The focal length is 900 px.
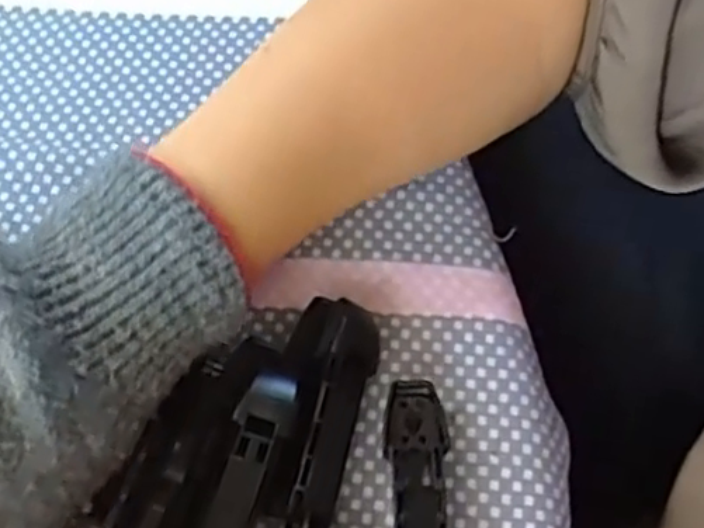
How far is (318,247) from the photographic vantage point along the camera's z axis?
30.0cm

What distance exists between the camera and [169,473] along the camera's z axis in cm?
26.6

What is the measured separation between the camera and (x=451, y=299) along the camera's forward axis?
294 millimetres

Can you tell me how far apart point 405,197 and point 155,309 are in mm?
106

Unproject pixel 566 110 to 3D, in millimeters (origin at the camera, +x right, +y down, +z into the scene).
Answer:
(82, -59, 344)

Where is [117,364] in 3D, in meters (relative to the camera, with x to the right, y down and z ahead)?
(-0.060, 0.026, 0.229)

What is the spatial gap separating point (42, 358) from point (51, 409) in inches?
0.48

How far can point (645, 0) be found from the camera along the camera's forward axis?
270 mm

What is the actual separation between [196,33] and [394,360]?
0.497 feet

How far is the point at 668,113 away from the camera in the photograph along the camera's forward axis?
0.955ft

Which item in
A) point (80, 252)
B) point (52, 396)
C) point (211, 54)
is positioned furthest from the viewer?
point (211, 54)

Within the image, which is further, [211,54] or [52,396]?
[211,54]

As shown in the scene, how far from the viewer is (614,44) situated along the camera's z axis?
0.286 m

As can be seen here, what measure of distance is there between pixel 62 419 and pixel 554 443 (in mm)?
147

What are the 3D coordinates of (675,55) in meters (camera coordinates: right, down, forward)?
(0.098, -0.064, 0.273)

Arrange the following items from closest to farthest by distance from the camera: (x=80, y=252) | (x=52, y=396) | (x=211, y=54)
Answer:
(x=52, y=396)
(x=80, y=252)
(x=211, y=54)

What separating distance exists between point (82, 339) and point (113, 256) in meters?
0.024

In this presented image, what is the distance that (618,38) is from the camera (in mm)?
283

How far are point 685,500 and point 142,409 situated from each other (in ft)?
0.607

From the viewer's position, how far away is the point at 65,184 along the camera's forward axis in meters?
0.309

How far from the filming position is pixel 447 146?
0.985ft

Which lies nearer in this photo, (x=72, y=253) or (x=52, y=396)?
(x=52, y=396)
